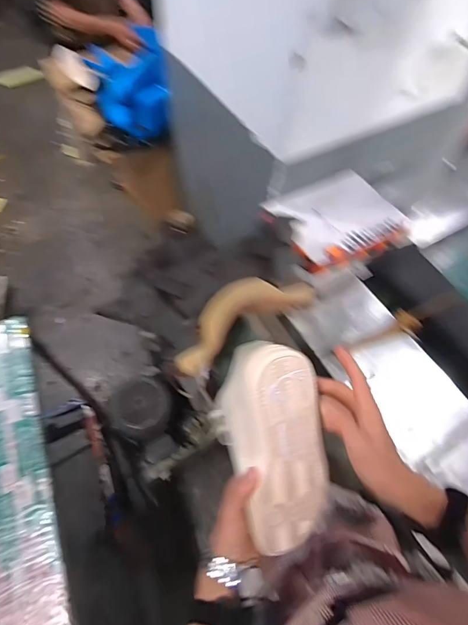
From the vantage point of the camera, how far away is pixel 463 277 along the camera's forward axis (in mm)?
1000

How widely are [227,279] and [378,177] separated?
838 mm

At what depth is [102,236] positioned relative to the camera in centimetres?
188.6

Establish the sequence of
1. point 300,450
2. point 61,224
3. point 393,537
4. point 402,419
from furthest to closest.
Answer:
point 61,224
point 402,419
point 393,537
point 300,450

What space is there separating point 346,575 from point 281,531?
10.1 centimetres

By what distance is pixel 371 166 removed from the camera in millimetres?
1060

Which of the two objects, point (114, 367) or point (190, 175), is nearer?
point (190, 175)

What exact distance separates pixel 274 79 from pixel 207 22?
280 millimetres

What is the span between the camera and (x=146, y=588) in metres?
1.109

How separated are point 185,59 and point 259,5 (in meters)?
0.328

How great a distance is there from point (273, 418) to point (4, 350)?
0.673 meters

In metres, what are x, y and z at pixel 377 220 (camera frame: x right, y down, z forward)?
(0.364, -0.237, 0.890)

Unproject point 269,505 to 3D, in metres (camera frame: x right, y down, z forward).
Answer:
(0.042, 0.225, 0.430)

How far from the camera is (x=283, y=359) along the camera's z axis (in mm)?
413

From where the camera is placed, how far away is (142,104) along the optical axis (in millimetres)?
1190

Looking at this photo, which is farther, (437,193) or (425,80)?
(437,193)

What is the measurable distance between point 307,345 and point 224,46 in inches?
30.74

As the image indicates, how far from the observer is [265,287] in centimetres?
44.0

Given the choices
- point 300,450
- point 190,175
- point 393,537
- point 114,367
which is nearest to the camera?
point 300,450

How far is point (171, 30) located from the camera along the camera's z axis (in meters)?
0.941

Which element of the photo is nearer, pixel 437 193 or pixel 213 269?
pixel 213 269

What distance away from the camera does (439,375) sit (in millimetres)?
826

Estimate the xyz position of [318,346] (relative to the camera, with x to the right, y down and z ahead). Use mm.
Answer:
(203, 79, 854)
